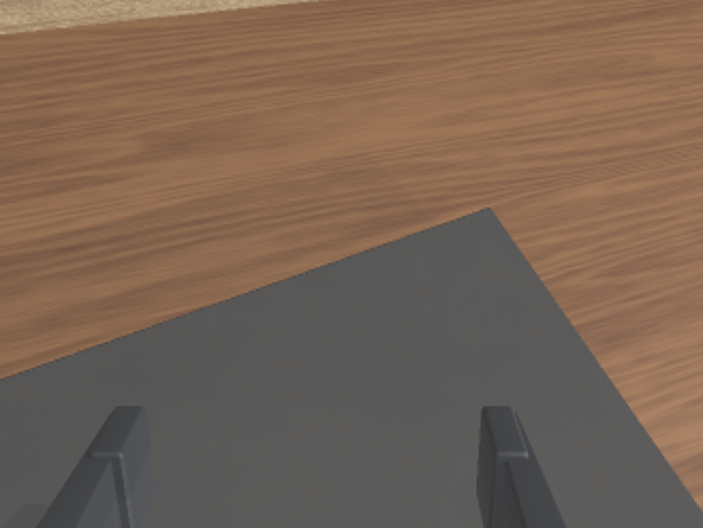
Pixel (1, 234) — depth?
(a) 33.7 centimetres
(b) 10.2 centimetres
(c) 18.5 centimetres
a
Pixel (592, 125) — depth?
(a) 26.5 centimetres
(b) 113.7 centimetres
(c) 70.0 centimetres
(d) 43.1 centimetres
d
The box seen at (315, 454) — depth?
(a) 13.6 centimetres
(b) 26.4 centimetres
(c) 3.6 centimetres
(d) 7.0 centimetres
b
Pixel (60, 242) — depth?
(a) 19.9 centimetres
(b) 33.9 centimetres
b
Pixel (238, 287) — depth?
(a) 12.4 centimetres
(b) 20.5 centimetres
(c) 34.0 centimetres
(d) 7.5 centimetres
c
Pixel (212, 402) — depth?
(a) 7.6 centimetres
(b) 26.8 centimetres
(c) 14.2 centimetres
b
